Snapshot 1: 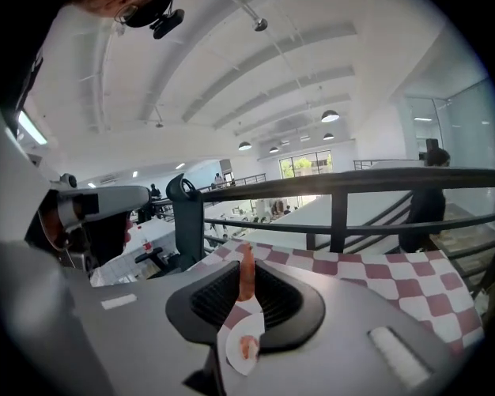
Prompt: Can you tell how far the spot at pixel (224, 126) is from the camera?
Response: That's 459 cm.

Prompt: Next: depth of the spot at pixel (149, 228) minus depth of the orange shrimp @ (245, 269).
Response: The spot at pixel (149, 228) is 105 cm farther back.

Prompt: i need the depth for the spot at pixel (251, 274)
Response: Estimated at 10 cm.

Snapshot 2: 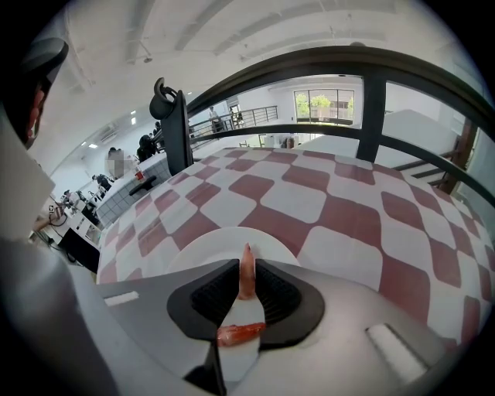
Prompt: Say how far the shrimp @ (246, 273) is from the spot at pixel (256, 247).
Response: Approximately 3 cm.

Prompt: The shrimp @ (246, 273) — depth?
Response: The camera is 10 cm from the shrimp @ (246, 273).

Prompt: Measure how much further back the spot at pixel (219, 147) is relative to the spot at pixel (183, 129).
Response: Depth difference is 395 cm.

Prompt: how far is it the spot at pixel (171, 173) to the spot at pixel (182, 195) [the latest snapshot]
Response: ~68 cm

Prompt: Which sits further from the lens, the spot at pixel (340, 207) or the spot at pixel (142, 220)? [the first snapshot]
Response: The spot at pixel (142, 220) is more distant.

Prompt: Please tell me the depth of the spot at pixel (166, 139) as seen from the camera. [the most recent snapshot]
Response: I'd estimate 61 cm.

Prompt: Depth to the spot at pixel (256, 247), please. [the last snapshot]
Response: Looks like 12 cm.

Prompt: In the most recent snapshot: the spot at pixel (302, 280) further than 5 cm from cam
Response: Yes.

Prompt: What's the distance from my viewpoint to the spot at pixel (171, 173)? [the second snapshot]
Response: Roughly 77 cm from the viewpoint.

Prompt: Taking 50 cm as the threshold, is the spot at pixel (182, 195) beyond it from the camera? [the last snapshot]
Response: No.

